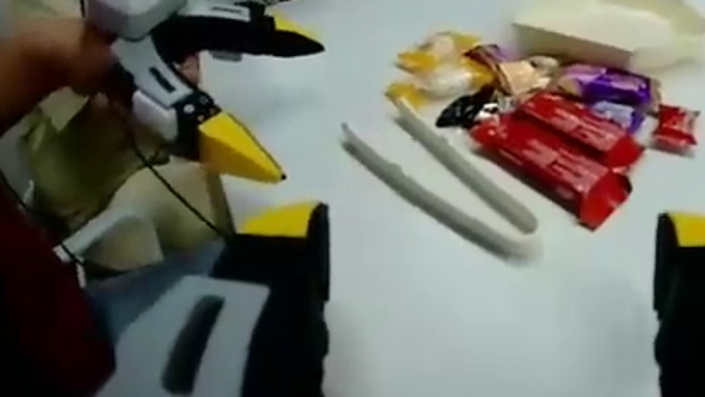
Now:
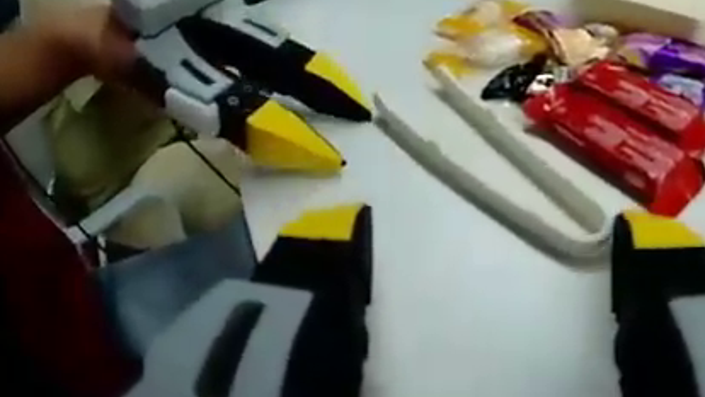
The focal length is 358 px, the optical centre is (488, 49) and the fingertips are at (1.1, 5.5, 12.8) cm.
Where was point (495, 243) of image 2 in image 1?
[447, 246]
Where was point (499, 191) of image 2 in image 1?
[452, 203]
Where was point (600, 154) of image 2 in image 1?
[535, 171]
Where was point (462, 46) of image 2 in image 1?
[419, 78]
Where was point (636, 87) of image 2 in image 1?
[569, 114]
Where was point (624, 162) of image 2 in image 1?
[555, 178]
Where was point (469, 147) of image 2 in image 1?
[425, 167]
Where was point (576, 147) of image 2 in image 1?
[515, 166]
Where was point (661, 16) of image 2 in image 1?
[598, 48]
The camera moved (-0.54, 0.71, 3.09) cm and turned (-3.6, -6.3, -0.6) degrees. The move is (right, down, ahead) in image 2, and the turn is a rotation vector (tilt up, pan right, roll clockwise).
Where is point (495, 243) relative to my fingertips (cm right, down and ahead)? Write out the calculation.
In image 1: (447, 246)
Lens distortion: too large to triangulate
Depth ≈ 12.1 cm
Right of the camera ≈ 0.2 cm
Down from the camera ≈ 7.3 cm
Offset = (right, down, depth) - fingertips = (0.2, 7.3, 12.1) - (1.1, 5.5, 12.8) = (-0.9, 1.8, -0.7) cm
Would closing now pinch that exact spot? no
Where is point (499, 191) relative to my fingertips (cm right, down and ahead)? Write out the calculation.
In image 1: (452, 203)
Lens distortion: too large to triangulate
Depth ≈ 14.0 cm
Right of the camera ≈ 0.5 cm
Down from the camera ≈ 5.9 cm
Offset = (right, down, depth) - fingertips = (0.5, 5.9, 14.0) - (1.1, 5.5, 12.8) = (-0.6, 0.4, 1.2) cm
Would closing now pinch that exact spot? maybe
